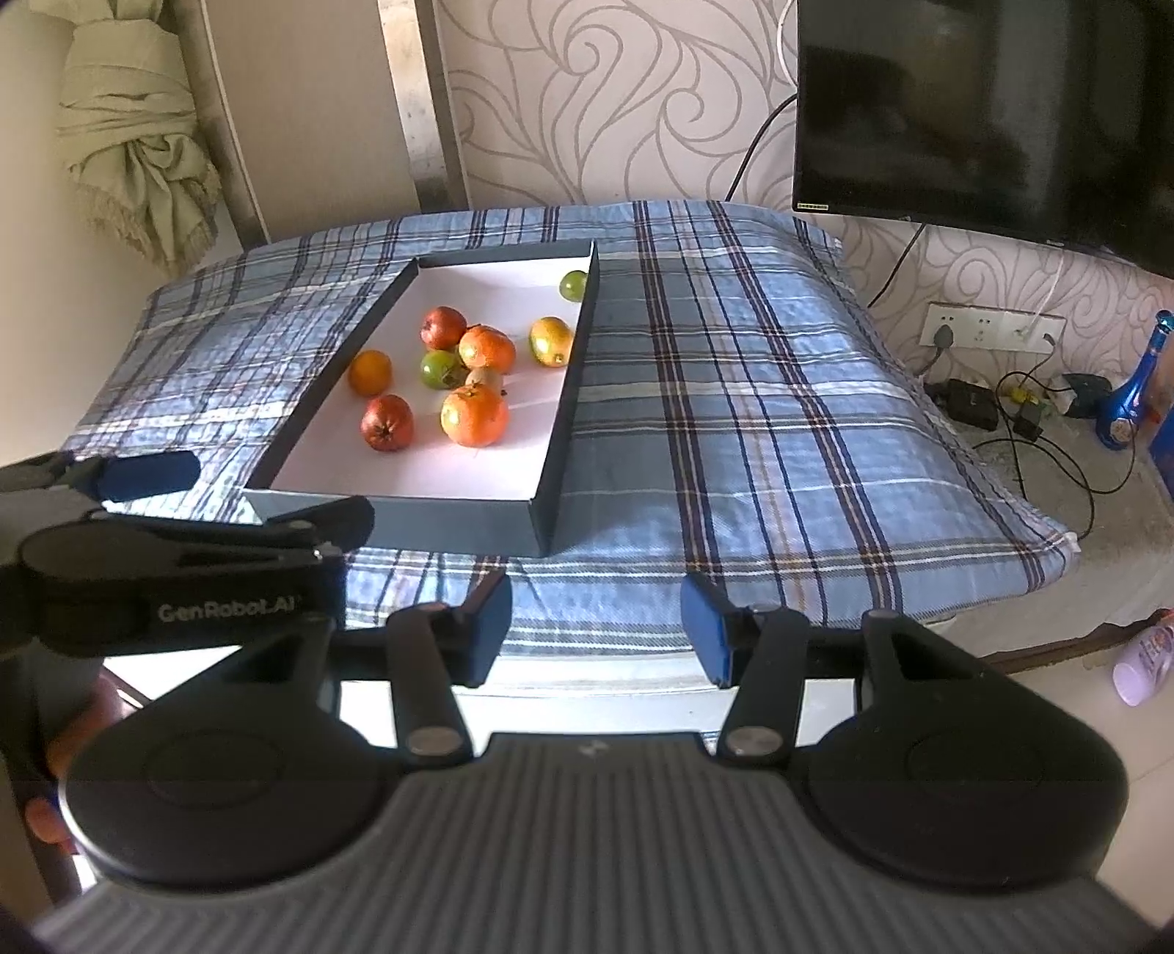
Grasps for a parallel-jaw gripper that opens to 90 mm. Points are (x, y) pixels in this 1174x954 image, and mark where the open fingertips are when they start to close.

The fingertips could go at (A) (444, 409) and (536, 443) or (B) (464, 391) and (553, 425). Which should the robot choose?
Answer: A

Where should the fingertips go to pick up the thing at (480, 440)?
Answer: [[431, 447], [527, 417]]

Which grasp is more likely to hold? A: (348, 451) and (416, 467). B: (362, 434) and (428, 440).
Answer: B

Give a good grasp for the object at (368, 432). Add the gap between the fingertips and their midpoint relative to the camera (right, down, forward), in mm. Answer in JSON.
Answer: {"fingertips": [[358, 446], [428, 429]], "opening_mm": 47, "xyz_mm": [-127, -8, 325]}

